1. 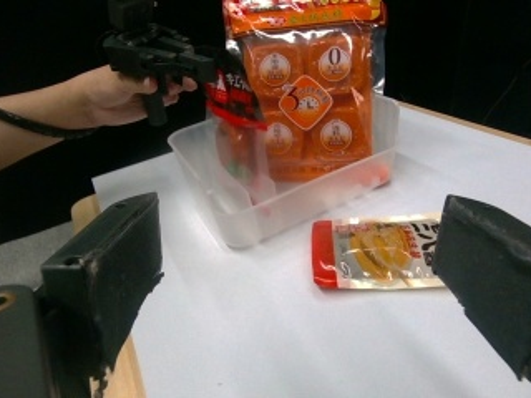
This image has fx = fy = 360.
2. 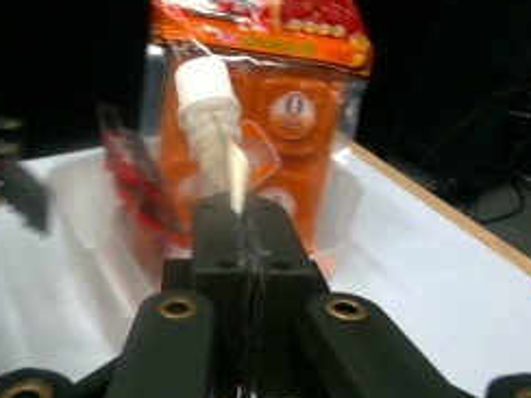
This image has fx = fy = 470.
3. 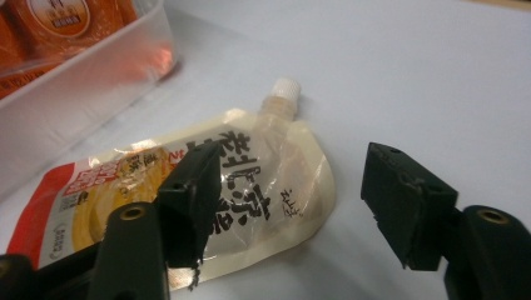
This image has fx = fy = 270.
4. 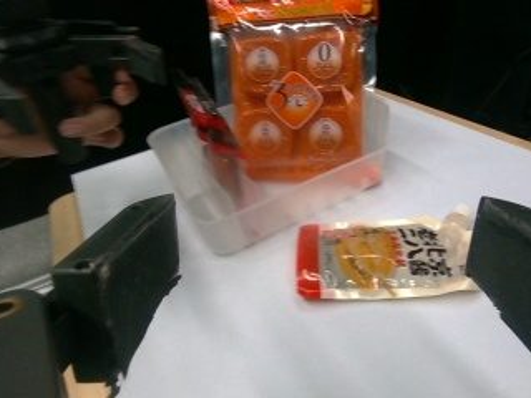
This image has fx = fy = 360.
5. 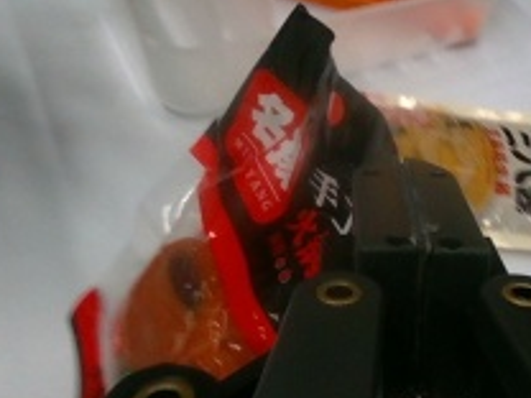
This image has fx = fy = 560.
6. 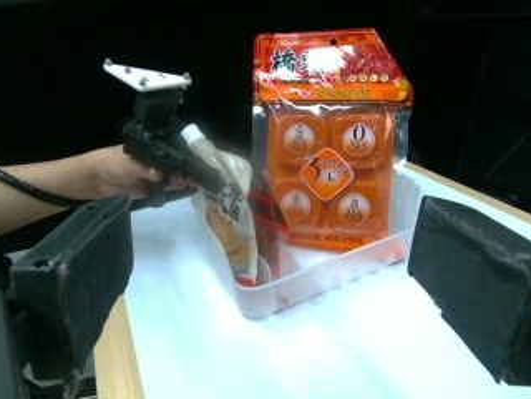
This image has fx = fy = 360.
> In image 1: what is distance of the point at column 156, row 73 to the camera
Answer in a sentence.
The camera is 36.9cm from the point at column 156, row 73.
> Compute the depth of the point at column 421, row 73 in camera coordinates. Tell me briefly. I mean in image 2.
158.3cm, roughly.
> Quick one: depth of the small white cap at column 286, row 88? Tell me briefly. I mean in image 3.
About 16.1cm.
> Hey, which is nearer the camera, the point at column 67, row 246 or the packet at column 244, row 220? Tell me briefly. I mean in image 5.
The packet at column 244, row 220, it seems.
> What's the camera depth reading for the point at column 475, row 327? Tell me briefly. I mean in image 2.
Somewhere near 42.5cm.
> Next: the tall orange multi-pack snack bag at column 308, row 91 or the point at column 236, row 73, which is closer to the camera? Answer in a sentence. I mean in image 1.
The point at column 236, row 73 sits closer.
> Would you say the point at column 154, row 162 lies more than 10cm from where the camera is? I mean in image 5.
yes
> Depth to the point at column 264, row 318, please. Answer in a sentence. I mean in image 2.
It's about 8.1cm away.
